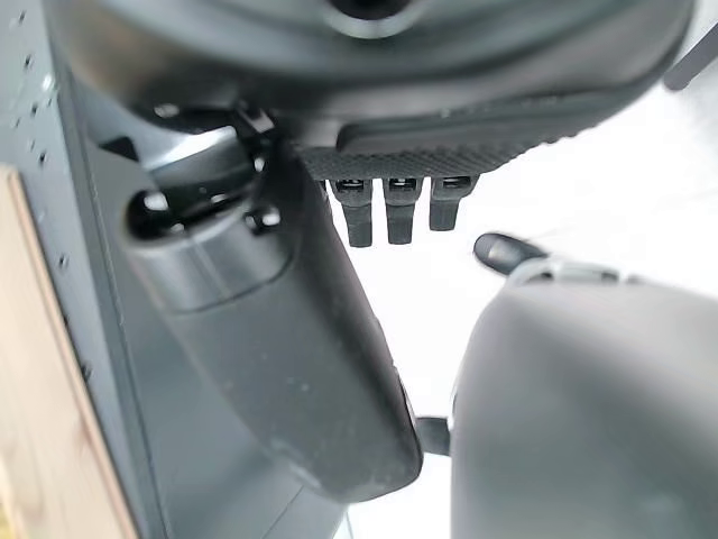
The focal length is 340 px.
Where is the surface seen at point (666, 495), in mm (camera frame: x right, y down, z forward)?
(95, 66, 103)

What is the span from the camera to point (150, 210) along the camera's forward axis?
0.202 ft

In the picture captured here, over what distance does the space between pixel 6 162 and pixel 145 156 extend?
37.4 centimetres

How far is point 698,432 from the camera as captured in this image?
112mm

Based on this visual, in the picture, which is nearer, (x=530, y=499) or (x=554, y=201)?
(x=530, y=499)

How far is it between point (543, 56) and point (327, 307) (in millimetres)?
55

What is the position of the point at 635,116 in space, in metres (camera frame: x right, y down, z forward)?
(0.430, -0.256, 0.521)

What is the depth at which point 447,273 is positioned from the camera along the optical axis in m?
0.616

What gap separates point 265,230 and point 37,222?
35.5 cm

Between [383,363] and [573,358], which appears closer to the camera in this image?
[383,363]

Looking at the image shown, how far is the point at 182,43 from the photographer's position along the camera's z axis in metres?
0.047

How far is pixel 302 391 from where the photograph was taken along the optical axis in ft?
0.247

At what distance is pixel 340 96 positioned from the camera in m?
0.054

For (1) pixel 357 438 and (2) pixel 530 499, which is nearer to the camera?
(1) pixel 357 438

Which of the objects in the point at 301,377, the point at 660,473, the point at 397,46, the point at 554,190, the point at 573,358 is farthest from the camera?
the point at 554,190

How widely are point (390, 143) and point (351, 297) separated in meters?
0.033

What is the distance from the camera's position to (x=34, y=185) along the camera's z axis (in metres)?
0.293

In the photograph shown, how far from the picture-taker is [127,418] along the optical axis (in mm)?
302

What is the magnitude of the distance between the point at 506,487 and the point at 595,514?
0.042m

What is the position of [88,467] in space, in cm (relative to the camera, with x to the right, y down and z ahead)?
(-22.7, 15.6, 28.1)

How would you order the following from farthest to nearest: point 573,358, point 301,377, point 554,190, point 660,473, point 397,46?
point 554,190 → point 573,358 → point 660,473 → point 301,377 → point 397,46

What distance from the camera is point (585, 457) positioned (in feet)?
0.316

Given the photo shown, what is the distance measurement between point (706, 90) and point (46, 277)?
856 mm
